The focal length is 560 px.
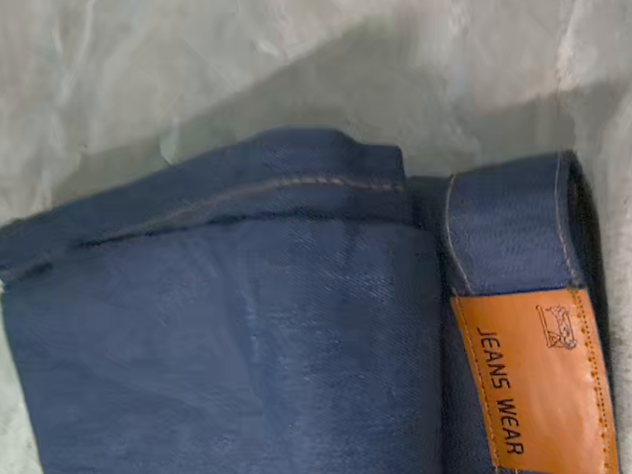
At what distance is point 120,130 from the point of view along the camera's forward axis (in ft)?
1.19

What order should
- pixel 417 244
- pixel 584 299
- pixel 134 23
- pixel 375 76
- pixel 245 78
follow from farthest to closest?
pixel 134 23, pixel 245 78, pixel 375 76, pixel 417 244, pixel 584 299

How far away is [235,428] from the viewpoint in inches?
10.11

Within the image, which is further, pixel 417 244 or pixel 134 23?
pixel 134 23

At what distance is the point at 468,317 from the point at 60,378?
0.741ft

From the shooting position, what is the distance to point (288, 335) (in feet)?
0.60

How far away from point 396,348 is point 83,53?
29.0 centimetres

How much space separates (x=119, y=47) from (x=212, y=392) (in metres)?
0.20

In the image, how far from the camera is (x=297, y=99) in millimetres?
277

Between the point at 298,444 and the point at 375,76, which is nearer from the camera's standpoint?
the point at 298,444

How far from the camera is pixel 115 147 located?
1.197ft

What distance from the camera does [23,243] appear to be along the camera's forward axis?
331mm

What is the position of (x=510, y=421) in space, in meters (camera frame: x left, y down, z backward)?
(-0.072, 0.064, -0.193)

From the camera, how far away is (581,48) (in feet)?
0.63

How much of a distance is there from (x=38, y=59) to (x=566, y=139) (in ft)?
1.14

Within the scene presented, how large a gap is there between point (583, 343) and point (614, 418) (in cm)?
3.7

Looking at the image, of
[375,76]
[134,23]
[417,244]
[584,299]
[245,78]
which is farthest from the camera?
[134,23]

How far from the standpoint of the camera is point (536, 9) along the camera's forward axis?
20.2cm

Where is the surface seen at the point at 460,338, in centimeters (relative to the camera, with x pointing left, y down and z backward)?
(-5.5, 3.6, -20.0)

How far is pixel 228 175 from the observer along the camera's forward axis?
22.4cm

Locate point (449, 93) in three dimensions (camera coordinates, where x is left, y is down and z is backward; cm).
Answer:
(-5.6, -5.5, -22.6)

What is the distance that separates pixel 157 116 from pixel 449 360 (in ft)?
0.72

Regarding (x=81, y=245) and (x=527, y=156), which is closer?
(x=527, y=156)
